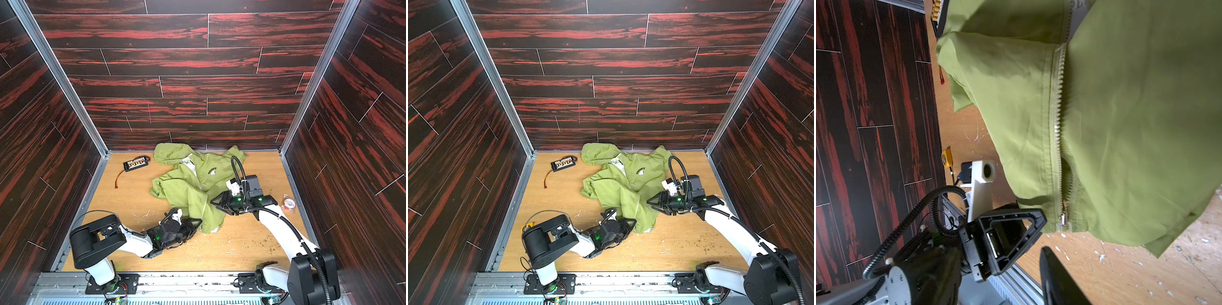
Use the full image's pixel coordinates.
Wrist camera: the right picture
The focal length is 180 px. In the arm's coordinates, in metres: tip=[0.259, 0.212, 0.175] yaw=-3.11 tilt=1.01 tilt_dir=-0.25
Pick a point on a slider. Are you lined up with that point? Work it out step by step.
Slider: pixel (1063, 219)
Spot straight below the gripper: (1103, 199)
Gap right in the image ≈ -0.038 m
Gap up in the image ≈ -0.038 m
Image right, in the arm's axes = (cos(yaw), sin(yaw)) = (cos(-3.11), sin(-3.11)) = (-1.000, -0.032)
Image up, in the arm's axes = (-sin(yaw), cos(yaw)) = (0.032, -1.000)
Move = gap right * image right + gap up * image up = -0.038 * (-1.000, -0.032) + (-0.038) * (0.032, -1.000) = (0.037, 0.039) m
Goal = tip + move = (0.259, 0.212) + (0.037, 0.039) = (0.296, 0.251) m
Length of the move = sqrt(0.037^2 + 0.039^2) = 0.054 m
Lined up (within 0.02 m)? 0.054 >= 0.02, so no
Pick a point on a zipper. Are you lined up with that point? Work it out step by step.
Zipper: pixel (1057, 109)
Spot straight below the gripper: (1103, 199)
Gap right in the image ≈ -0.033 m
Gap up in the image ≈ 0.072 m
Image right, in the arm's axes = (cos(yaw), sin(yaw)) = (cos(-3.11), sin(-3.11)) = (-1.000, -0.032)
Image up, in the arm's axes = (-sin(yaw), cos(yaw)) = (0.032, -1.000)
Move = gap right * image right + gap up * image up = -0.033 * (-1.000, -0.032) + 0.072 * (0.032, -1.000) = (0.035, -0.071) m
Goal = tip + move = (0.259, 0.212) + (0.035, -0.071) = (0.294, 0.141) m
Length of the move = sqrt(0.035^2 + (-0.071)^2) = 0.079 m
Lined up (within 0.02 m)? 0.079 >= 0.02, so no
